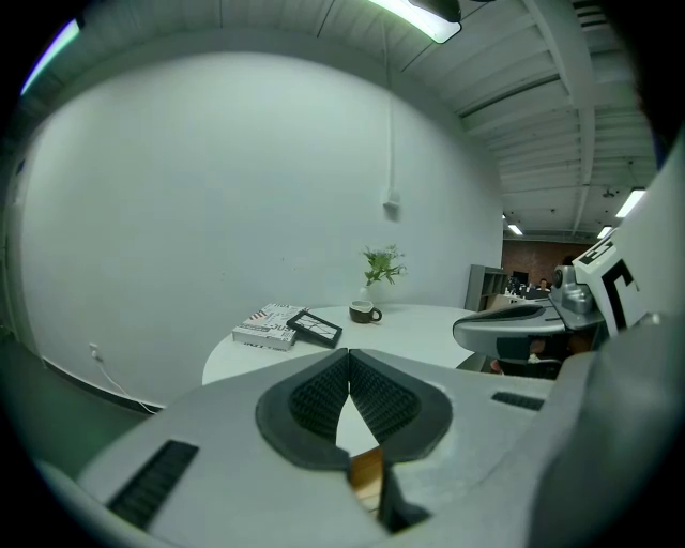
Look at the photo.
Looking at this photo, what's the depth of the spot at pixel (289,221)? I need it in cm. 64.9 centimeters.
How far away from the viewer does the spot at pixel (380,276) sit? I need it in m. 0.702 meters.
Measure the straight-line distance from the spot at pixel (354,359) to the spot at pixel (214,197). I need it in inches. 30.2 inches.
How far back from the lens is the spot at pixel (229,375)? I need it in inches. 10.3 inches.
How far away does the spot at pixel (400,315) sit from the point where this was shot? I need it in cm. 72.3 centimeters.
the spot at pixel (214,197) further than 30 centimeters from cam Yes.
